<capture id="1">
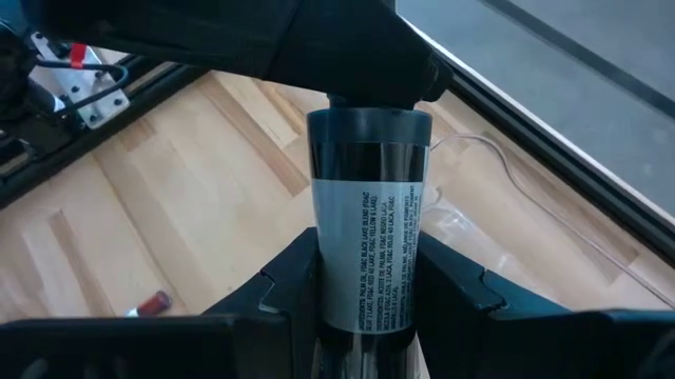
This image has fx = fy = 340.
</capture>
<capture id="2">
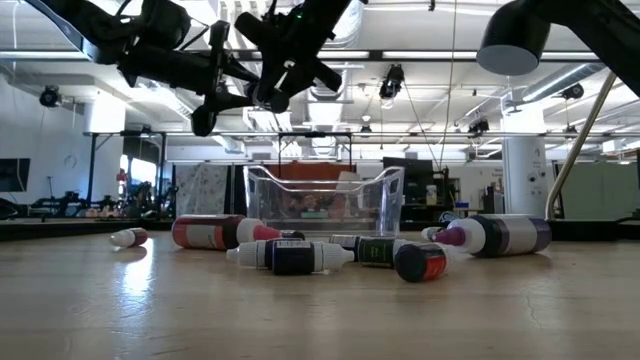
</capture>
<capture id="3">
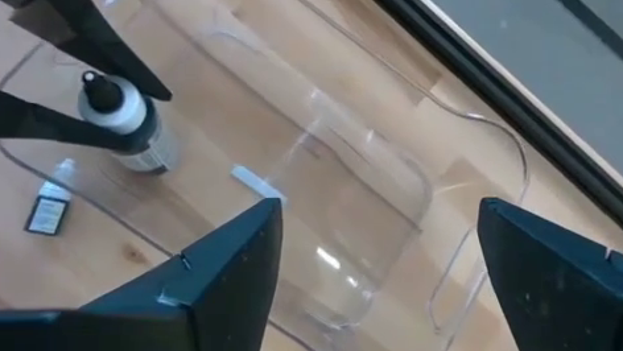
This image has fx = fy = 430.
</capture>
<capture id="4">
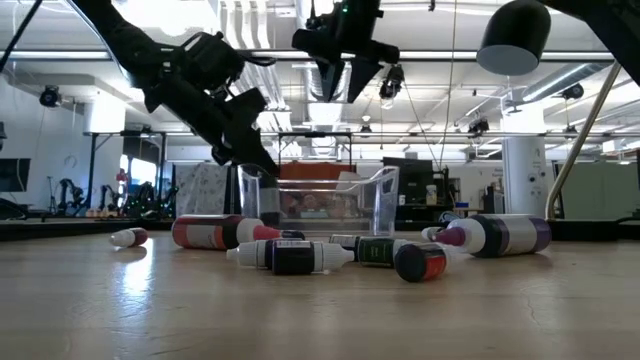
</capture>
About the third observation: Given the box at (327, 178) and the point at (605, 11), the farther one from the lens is the point at (605, 11).
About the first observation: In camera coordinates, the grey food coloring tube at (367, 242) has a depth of 8 cm.
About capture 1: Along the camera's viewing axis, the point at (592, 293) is 29 cm out.
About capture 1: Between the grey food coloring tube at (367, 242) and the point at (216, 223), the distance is 29 cm.
